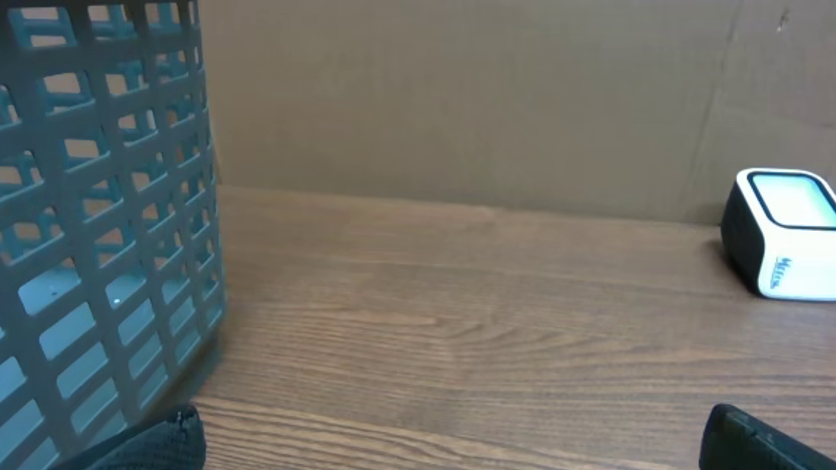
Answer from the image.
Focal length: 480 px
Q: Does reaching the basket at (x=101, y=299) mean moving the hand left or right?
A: Left
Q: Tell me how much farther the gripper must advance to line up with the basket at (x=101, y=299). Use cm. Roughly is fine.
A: 11 centimetres
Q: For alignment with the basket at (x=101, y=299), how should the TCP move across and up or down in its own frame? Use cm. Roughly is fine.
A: Left 16 centimetres; down 4 centimetres
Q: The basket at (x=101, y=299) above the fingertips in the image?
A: Yes
